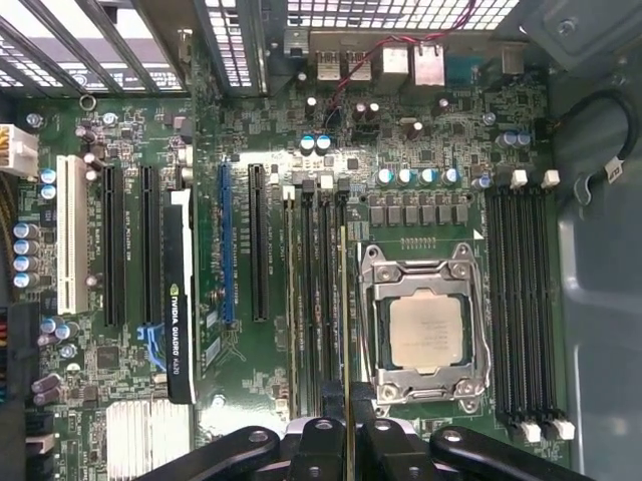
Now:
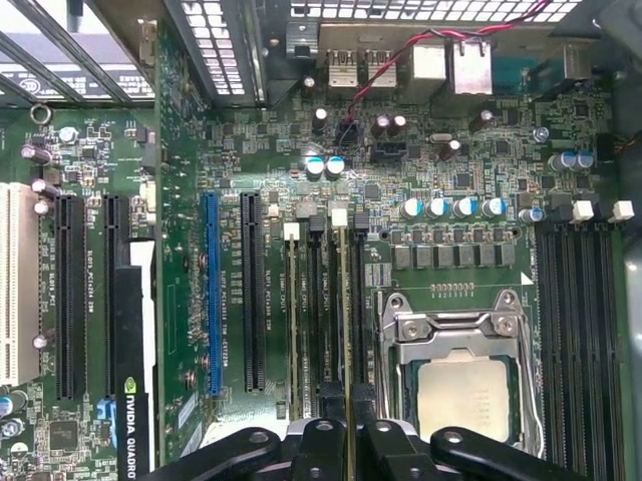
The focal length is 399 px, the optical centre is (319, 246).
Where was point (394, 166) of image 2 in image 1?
[371, 144]
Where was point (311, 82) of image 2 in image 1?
[303, 77]
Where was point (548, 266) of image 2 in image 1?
[494, 223]
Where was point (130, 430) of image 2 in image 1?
[175, 321]
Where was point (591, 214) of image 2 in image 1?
[525, 180]
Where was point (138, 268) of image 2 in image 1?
[180, 205]
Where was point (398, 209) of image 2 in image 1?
[374, 178]
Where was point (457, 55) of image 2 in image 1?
[417, 55]
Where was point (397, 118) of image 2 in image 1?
[372, 105]
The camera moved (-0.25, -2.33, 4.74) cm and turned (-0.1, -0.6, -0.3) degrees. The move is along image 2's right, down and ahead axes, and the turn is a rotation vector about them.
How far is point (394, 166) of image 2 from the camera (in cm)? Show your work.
Match in image 1: (371, 144)
Lens distortion: small
Without the rotation = (371, 144) rotated by (0.1, 0.6, 0.3) degrees = (376, 143)
Shift in y = 143 - 166 = -23 px
Pixels from centre = 143 - 246 = -103 px
Depth = (focal length × move down - pixels from centre × move ahead) / shift = (399 × (-2.33) - (-103) × 4.74) / (-23) = (-929.67 - (-488.22)) / (-23) = -441.45 / (-23) = 19.2 cm
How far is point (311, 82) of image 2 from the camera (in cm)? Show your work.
Match in image 1: (303, 77)
Lens distortion: small
Without the rotation = (303, 77) rotated by (0.1, 0.6, 0.3) degrees = (308, 76)
Shift in y = 76 - 82 = -6 px, too small to triangulate
Depth ≈ 18.1 cm
